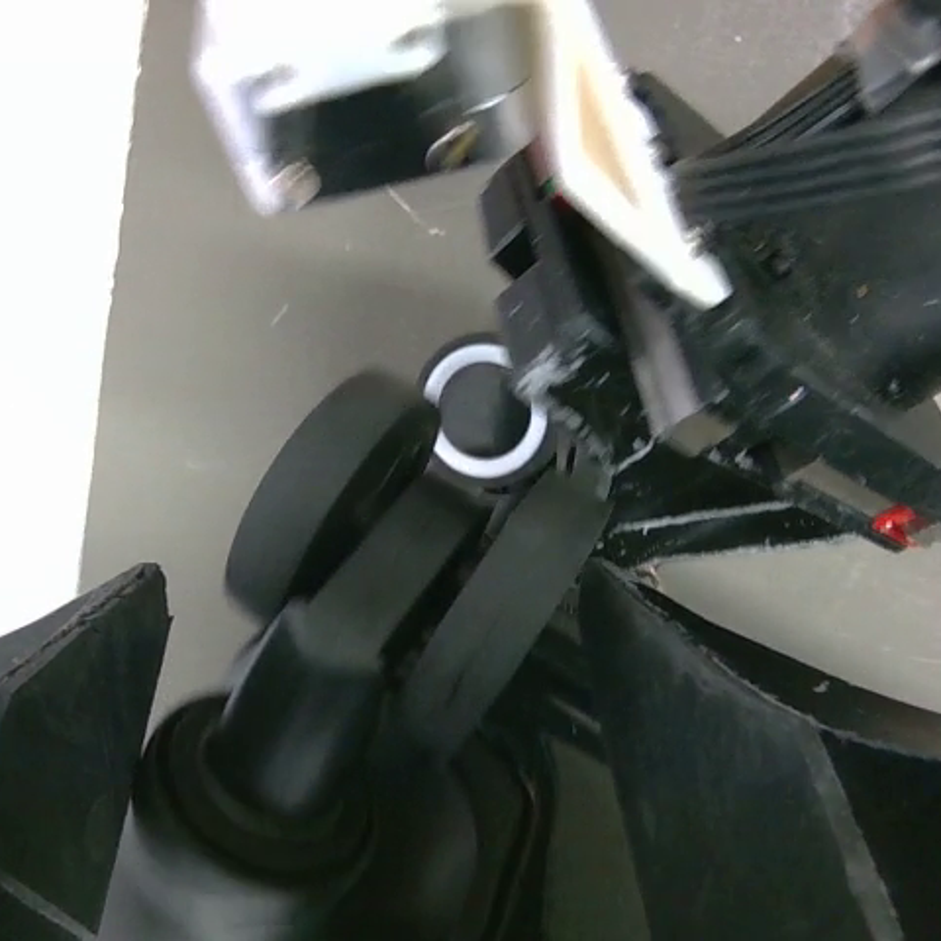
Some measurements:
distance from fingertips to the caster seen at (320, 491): 20 millimetres
